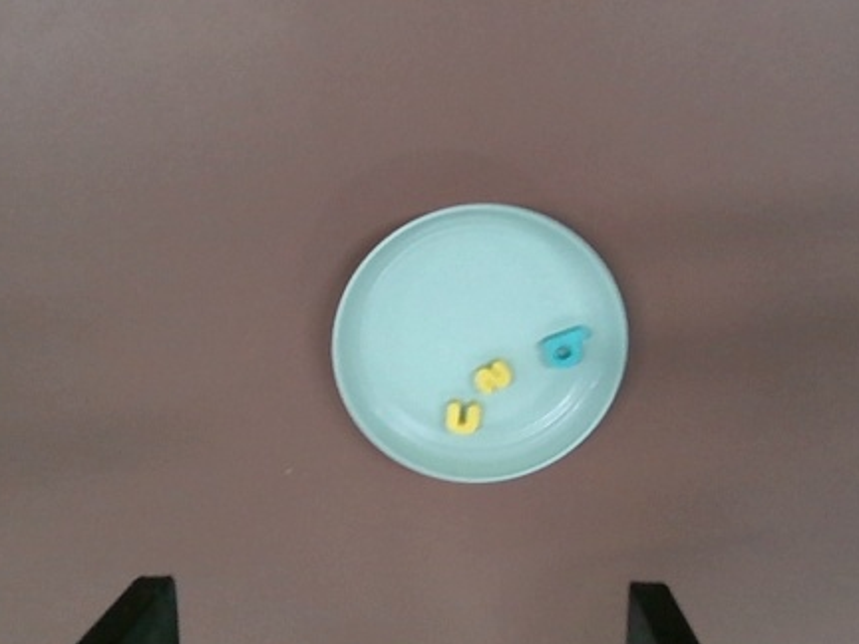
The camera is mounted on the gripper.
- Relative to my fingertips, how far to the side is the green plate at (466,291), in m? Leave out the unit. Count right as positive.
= 0.018
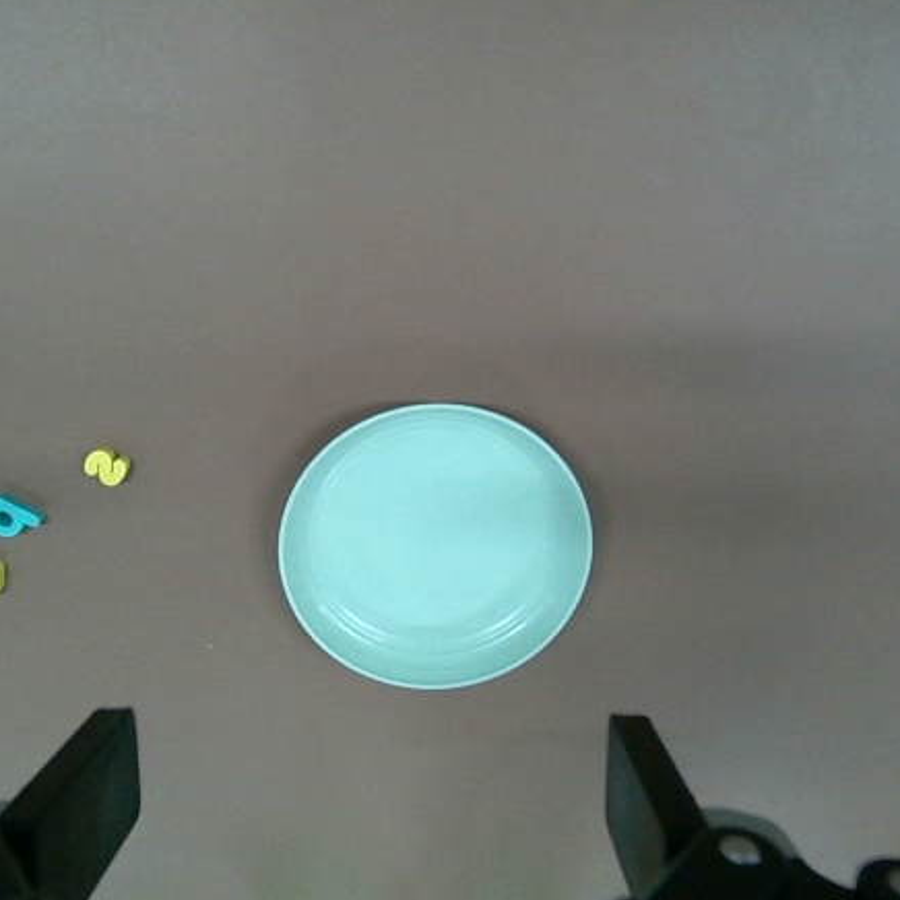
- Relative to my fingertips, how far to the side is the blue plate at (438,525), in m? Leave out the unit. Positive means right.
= 0.018
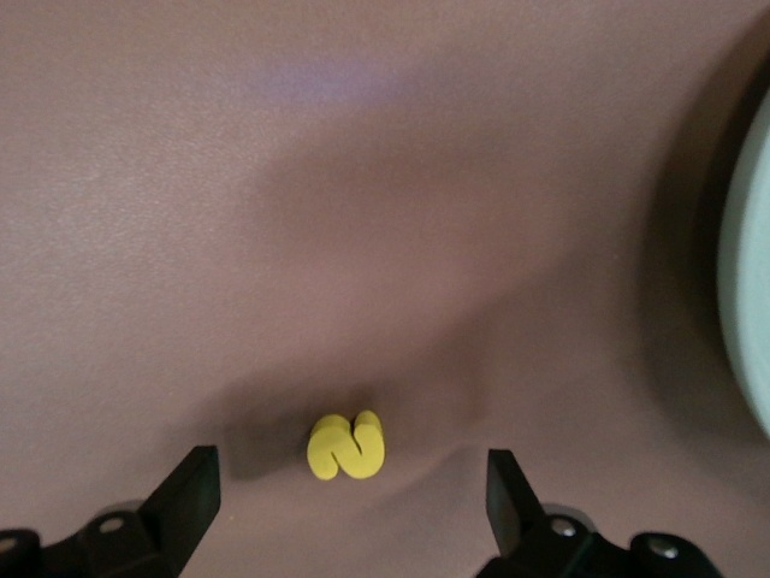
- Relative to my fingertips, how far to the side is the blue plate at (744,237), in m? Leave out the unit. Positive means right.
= 0.100
